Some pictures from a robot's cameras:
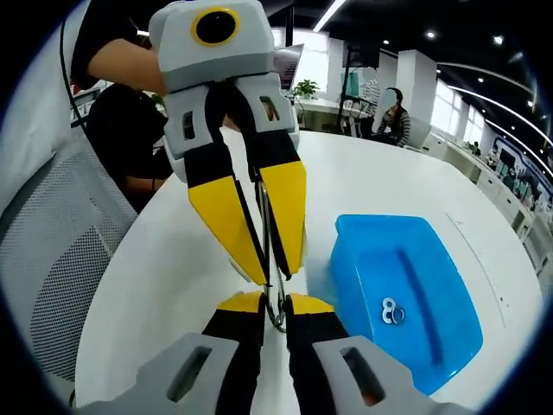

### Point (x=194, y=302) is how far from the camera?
13.8 centimeters

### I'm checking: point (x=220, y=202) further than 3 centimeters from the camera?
yes

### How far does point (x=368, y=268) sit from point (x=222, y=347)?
17.1 centimeters

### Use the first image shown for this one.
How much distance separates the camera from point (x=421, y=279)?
14.9 centimeters

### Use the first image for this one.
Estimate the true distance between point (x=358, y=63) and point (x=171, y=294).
203.5 centimeters

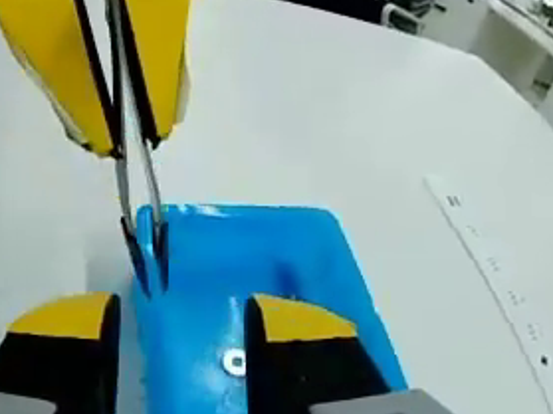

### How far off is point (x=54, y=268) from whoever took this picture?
22.0 centimeters

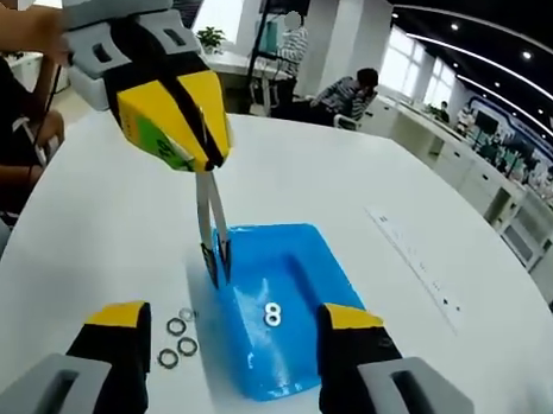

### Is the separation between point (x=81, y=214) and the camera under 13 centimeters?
no

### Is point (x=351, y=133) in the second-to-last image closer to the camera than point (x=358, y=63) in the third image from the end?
yes

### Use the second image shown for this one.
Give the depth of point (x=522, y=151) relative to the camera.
63.3 centimeters

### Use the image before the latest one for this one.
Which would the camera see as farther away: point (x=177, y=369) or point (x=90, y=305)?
point (x=177, y=369)

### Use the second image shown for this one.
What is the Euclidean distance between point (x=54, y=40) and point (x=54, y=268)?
17.8 centimeters

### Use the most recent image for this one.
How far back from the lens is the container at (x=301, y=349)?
21.7 centimeters

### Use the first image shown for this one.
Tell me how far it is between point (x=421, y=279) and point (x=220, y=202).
21.7 centimeters

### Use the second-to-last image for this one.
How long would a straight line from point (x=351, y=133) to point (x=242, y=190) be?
18.0 centimeters

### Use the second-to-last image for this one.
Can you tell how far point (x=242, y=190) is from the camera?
32.8 centimeters

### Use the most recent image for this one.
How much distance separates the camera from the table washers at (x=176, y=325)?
20.2 centimeters

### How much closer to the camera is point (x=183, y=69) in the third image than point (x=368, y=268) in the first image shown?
6.6 centimeters

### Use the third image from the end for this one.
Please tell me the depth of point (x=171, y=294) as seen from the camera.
14.0 centimeters

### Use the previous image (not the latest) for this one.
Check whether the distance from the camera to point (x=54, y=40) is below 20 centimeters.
yes

